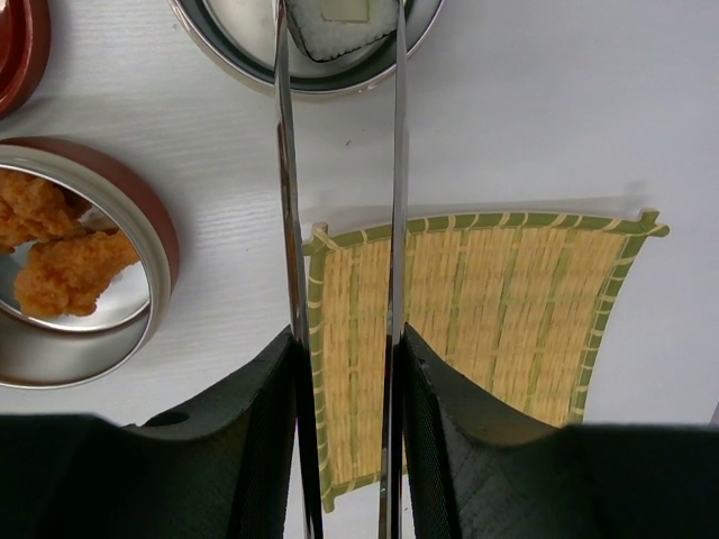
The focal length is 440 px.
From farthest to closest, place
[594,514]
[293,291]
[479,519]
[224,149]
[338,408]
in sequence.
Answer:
[338,408] → [293,291] → [224,149] → [479,519] → [594,514]

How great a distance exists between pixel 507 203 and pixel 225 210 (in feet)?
0.547

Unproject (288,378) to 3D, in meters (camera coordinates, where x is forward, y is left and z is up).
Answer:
(0.111, 0.018, -0.027)

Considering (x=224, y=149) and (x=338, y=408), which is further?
(x=338, y=408)

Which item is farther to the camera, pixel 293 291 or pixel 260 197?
pixel 293 291

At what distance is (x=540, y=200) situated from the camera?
0.272 meters

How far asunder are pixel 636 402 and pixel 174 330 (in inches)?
14.56

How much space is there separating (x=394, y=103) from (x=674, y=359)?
0.312 metres

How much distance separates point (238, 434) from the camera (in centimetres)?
6.6

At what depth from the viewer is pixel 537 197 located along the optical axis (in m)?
0.270

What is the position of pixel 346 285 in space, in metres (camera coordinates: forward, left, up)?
(0.262, 0.008, -0.007)

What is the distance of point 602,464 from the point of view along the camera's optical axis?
33 millimetres

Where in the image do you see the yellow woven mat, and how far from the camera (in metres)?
[495, 314], 0.298 metres

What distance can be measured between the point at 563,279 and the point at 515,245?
0.047 meters

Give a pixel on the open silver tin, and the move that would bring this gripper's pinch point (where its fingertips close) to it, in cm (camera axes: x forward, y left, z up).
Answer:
(242,62), offset (5.8, 5.2, 12.0)

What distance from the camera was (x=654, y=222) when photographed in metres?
0.259

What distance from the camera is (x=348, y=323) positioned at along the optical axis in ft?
0.912

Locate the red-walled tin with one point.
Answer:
[157,241]

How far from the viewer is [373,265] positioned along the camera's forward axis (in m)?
0.260

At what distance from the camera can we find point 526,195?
269 mm

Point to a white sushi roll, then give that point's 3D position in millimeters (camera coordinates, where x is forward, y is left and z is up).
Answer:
(335, 24), at (178, 10, 101)
